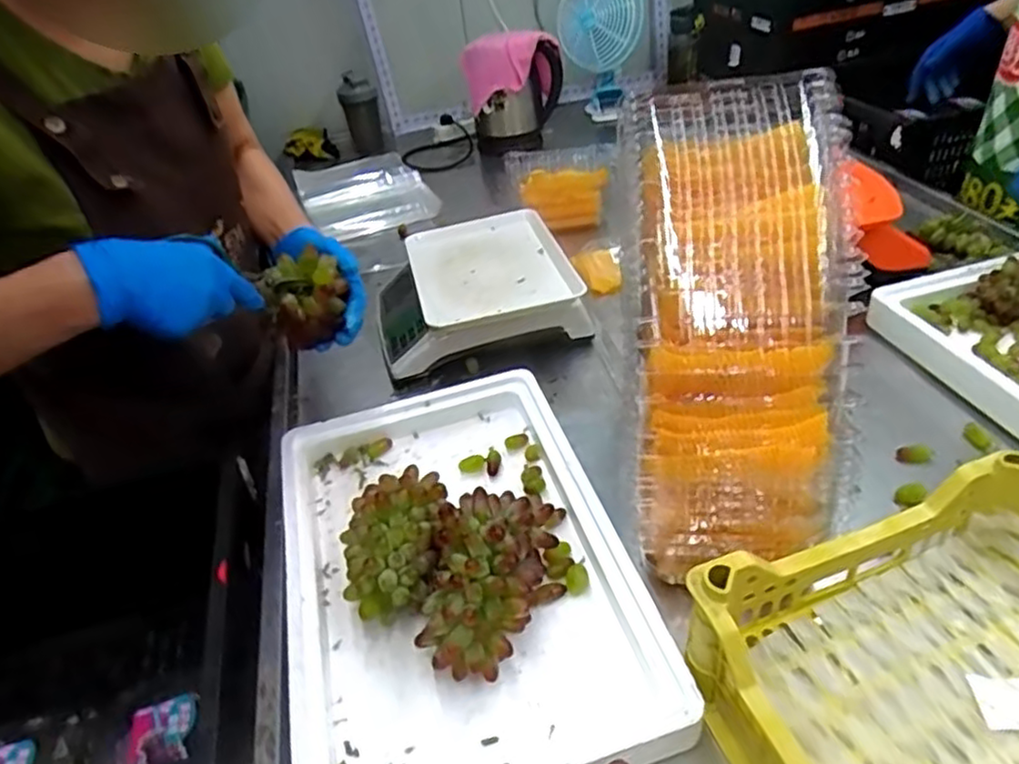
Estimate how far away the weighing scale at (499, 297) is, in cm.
99.7
